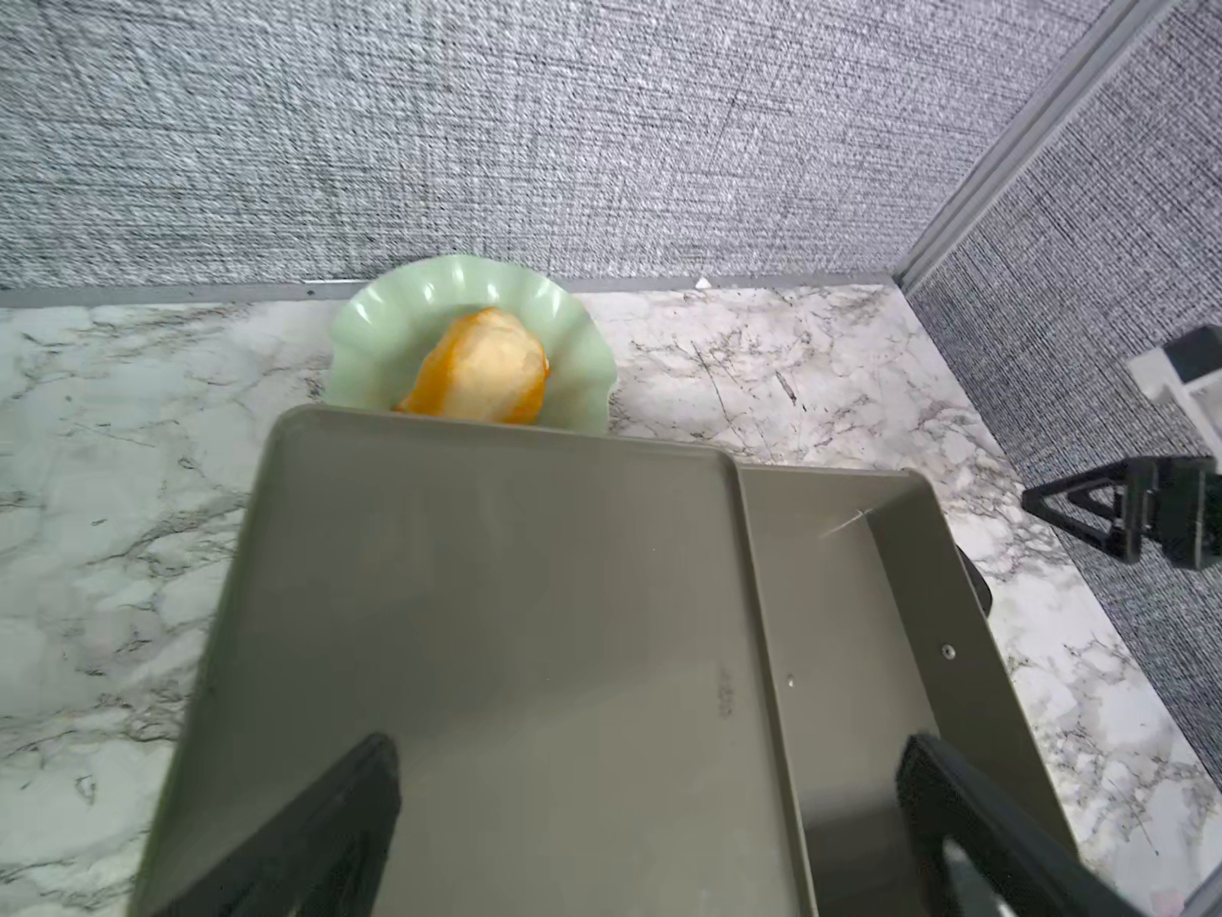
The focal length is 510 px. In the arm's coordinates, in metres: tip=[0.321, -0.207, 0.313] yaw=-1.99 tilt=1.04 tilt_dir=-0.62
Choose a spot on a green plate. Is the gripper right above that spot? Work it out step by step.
Green plate: at (392, 322)
Spot straight below the gripper: (547, 770)
Error right in the picture ≈ -0.130 m
Error up in the picture ≈ 0.309 m
Picture right, in the arm's axes = (cos(yaw), sin(yaw)) = (cos(-1.99), sin(-1.99)) = (-0.407, -0.913)
Picture up, in the arm's axes = (-sin(yaw), cos(yaw)) = (0.913, -0.407)
Move = error right × picture right + error up × picture up = -0.130 × (-0.407, -0.913) + 0.309 × (0.913, -0.407) = (0.335, -0.007) m
New position = tip + move = (0.321, -0.207) + (0.335, -0.007) = (0.656, -0.214) m
Distance to move = √(0.335² + (-0.007)²) = 0.335 m
Lined up (within 0.02 m)? 0.335 ≥ 0.02, so no
